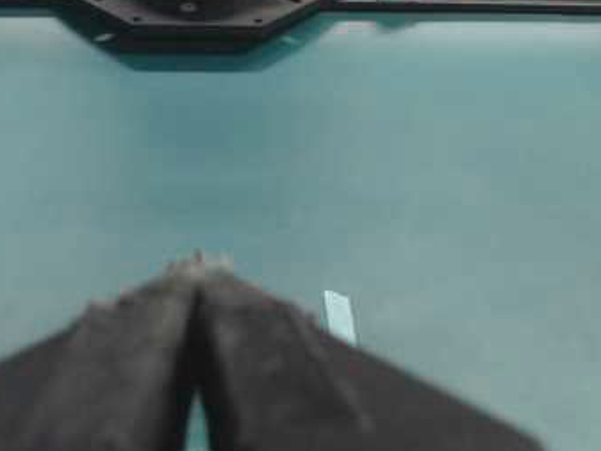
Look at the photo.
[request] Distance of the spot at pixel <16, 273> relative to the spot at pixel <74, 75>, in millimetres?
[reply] It comes to 240 mm.
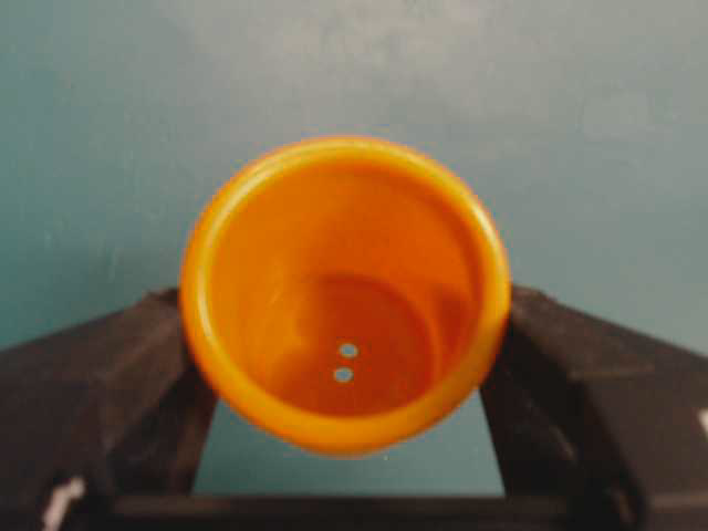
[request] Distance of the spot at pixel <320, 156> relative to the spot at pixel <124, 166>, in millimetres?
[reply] It comes to 136 mm.
